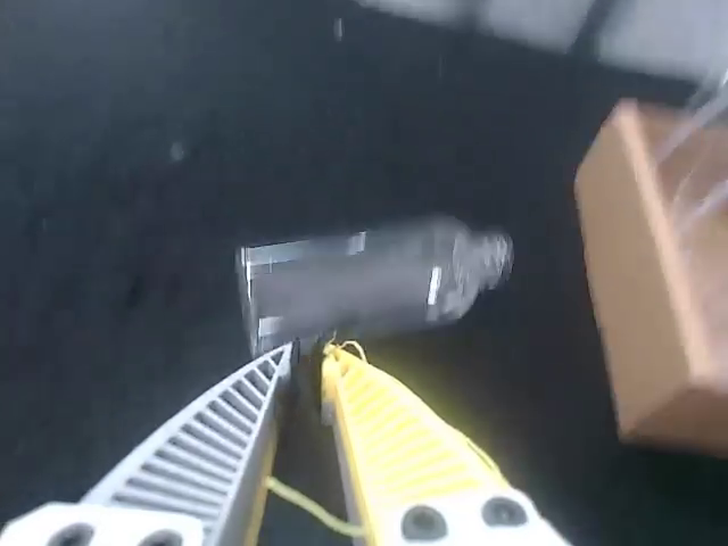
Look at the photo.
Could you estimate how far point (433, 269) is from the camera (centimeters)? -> 21.4 centimeters.
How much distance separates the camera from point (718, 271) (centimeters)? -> Roughly 25.2 centimeters.
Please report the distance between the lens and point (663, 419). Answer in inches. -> That's 7.5 inches.
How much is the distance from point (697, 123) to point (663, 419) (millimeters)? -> Estimated: 141 millimeters.
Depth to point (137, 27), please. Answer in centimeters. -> That's 34.5 centimeters.
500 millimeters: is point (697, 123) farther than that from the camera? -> no
